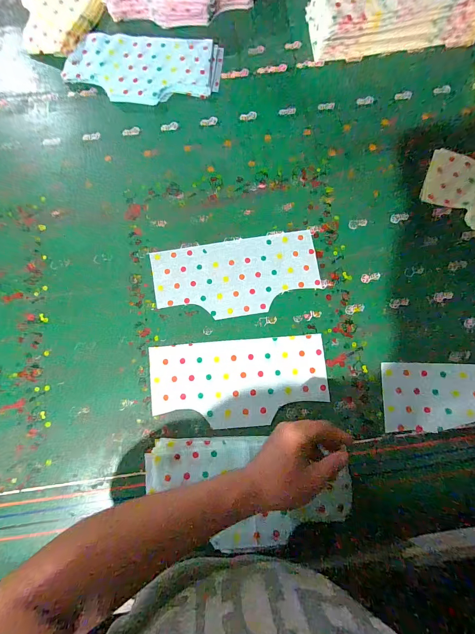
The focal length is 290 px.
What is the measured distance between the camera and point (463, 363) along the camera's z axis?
472mm

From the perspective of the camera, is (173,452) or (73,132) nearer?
(173,452)

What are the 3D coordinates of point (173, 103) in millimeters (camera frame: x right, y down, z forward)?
(-125, -418, 573)

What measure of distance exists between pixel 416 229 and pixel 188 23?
0.630 metres

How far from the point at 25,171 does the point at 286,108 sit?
52.2 centimetres

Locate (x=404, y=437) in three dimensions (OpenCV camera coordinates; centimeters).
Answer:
(26.3, 18.9, 45.9)

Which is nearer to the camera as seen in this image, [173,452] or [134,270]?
[173,452]

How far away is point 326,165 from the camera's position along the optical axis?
1.790 feet

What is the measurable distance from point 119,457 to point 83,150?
56.4 centimetres

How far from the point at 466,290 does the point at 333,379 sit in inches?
11.08

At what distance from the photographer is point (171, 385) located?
0.473 meters

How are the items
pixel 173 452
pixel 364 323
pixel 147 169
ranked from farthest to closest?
pixel 147 169 > pixel 364 323 > pixel 173 452

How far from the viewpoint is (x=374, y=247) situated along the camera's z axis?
1.703 feet

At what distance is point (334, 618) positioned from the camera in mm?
266

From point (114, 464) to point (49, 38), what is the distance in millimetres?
834

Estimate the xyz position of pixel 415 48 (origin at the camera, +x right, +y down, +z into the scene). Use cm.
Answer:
(37.3, -56.1, 61.0)

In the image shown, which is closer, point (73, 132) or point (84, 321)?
point (84, 321)

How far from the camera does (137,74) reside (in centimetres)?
57.5

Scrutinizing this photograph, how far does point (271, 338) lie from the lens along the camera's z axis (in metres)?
0.485

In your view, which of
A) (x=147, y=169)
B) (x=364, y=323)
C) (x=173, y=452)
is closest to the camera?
(x=173, y=452)

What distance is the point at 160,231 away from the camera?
529 mm

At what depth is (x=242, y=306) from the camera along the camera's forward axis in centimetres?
49.8

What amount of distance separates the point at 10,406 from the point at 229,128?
63.2 centimetres
